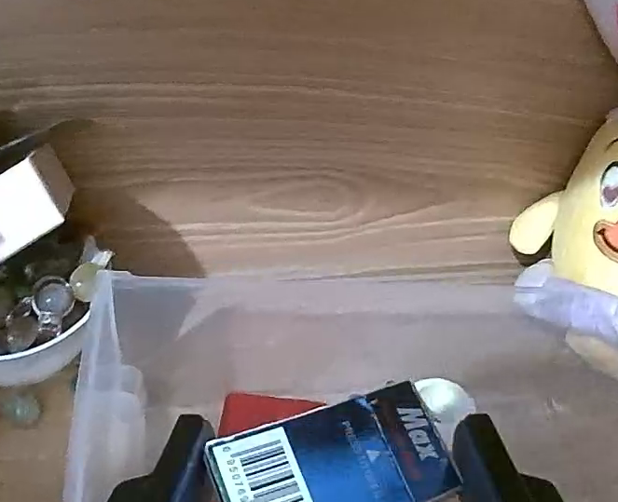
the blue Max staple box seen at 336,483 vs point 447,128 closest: the blue Max staple box seen at 336,483
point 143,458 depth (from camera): 24.8 cm
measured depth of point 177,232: 34.0 cm
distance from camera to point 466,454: 10.1 cm
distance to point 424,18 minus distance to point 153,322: 4.8 cm
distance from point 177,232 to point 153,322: 9.8 cm
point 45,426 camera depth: 25.8 cm
